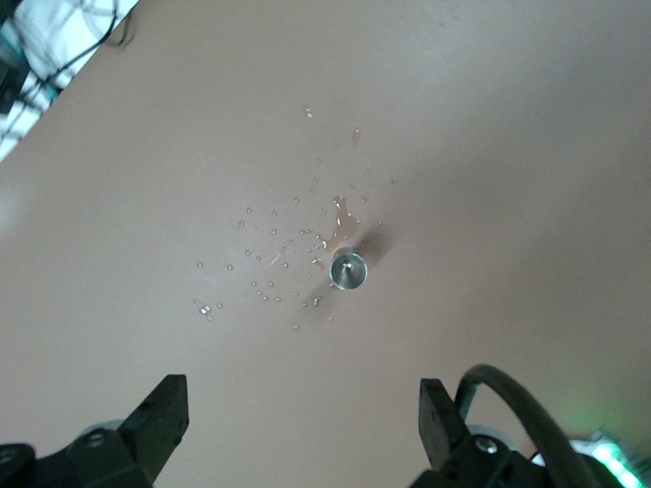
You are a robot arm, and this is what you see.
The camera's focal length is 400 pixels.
Input: Compute the distance from the fingertips to the small metal cup.
Output: ~0.358 metres.
